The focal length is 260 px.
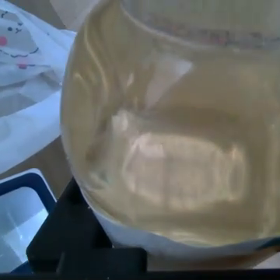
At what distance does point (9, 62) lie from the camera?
37.8 cm

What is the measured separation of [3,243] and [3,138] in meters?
0.10

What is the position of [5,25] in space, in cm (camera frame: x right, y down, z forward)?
(-18.0, -15.5, 35.6)

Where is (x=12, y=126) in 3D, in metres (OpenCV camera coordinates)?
(-0.135, -0.015, 0.283)

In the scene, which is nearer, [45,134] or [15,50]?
[45,134]

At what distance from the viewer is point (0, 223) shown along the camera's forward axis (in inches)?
9.34

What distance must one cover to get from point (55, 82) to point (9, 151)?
0.21 metres

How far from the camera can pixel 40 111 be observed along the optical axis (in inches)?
12.44

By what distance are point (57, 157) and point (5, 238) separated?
0.16 m

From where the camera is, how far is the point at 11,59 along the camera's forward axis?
0.38m

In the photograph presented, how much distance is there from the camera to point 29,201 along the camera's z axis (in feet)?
0.86

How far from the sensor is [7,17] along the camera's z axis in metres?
0.35

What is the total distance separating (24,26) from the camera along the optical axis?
0.37 meters

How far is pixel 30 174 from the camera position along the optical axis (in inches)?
10.66

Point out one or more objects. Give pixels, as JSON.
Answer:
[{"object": "rounded bottle", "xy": [228, 155]}]
